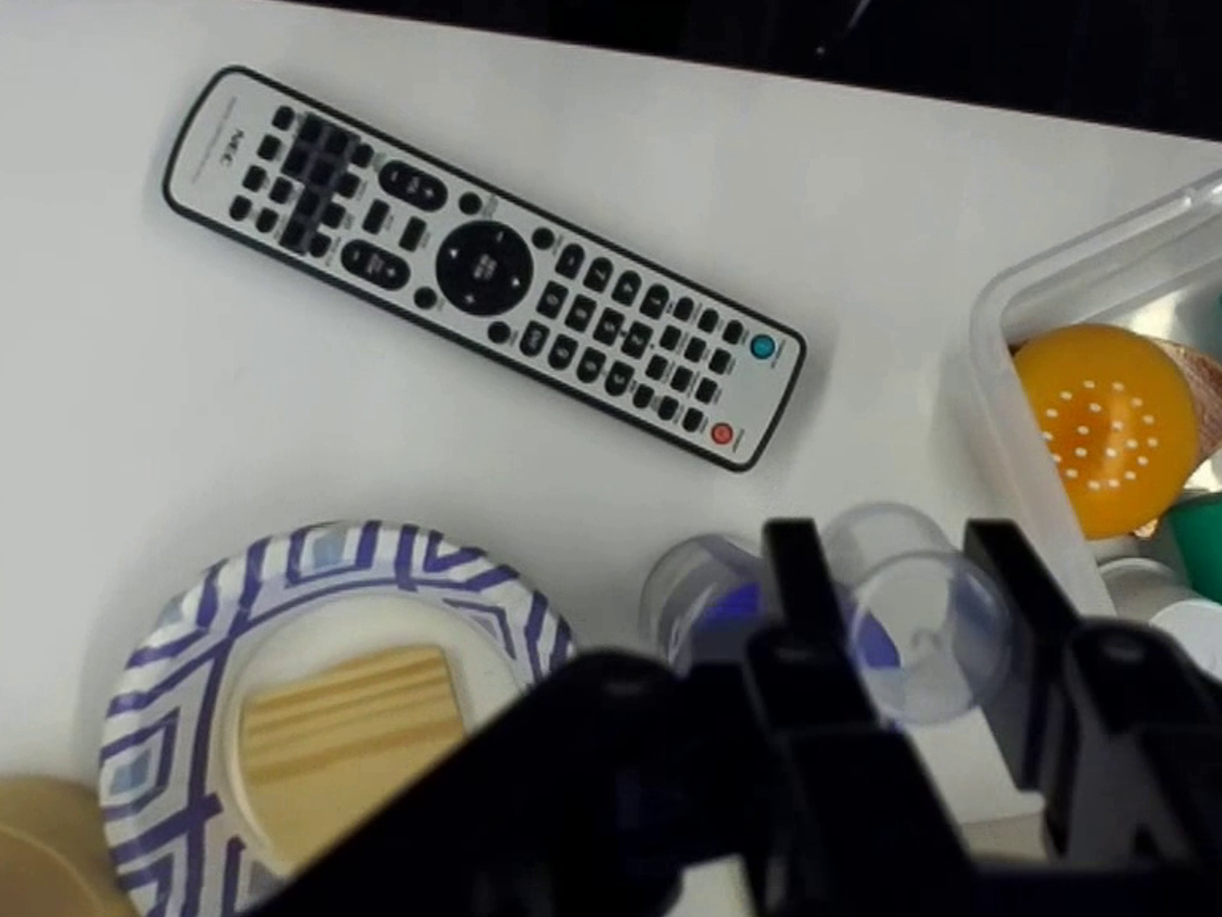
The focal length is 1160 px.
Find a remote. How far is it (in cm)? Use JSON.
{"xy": [294, 178], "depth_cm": 36.6}
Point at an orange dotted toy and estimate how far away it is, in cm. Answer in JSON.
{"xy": [1100, 377], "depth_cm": 37.7}
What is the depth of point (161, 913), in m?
0.340
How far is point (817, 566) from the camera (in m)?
0.150
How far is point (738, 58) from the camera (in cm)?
122.8
